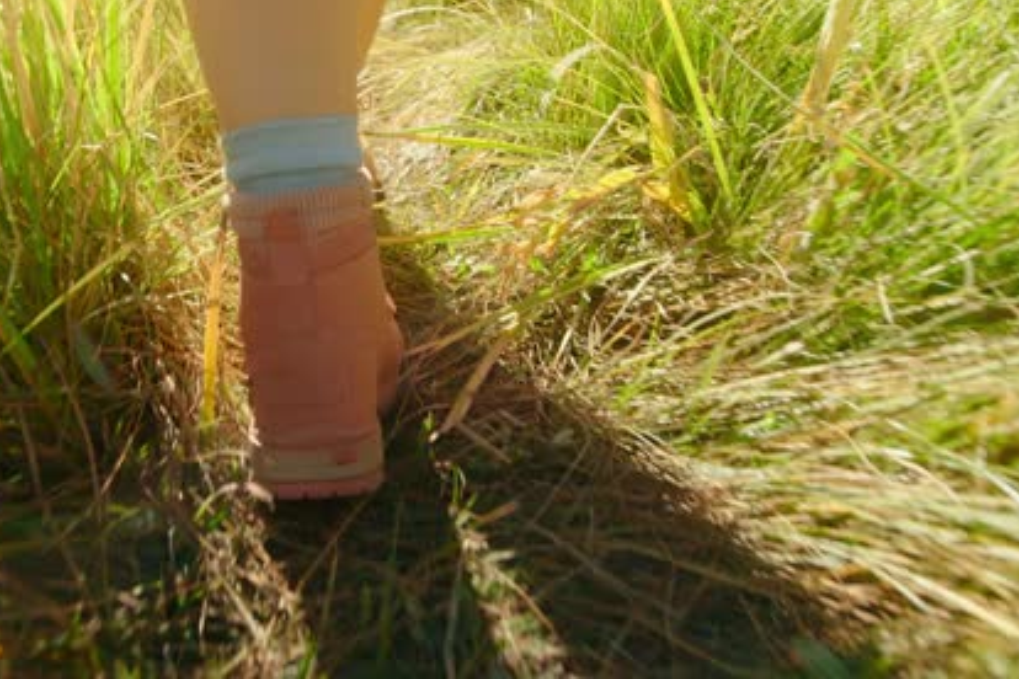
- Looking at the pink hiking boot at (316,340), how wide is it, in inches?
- Approx. 3.5 inches.
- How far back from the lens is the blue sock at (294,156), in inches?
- Approx. 22.4 inches.
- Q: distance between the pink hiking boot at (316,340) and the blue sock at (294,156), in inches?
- Approx. 4.2 inches.
